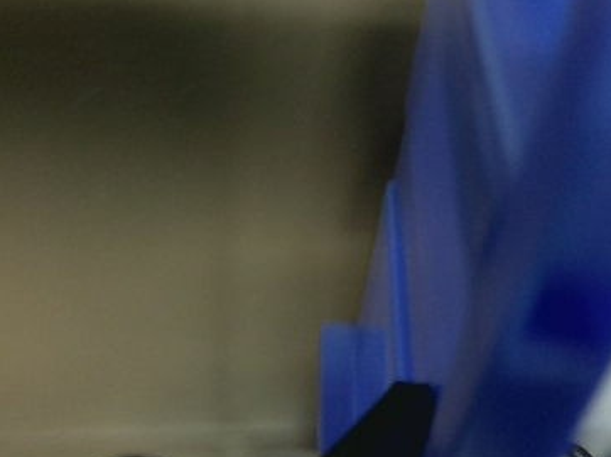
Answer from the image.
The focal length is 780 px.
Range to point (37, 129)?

Roughly 12.0 inches

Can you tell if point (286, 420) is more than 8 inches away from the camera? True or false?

True

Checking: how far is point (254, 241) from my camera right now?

Roughly 12.7 inches

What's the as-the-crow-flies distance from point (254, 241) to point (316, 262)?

Roughly 1.1 inches

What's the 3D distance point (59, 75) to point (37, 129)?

Roughly 0.9 inches

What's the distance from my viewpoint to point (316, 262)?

Roughly 12.9 inches

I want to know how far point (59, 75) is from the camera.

Roughly 11.8 inches

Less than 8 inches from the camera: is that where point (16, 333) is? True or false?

False

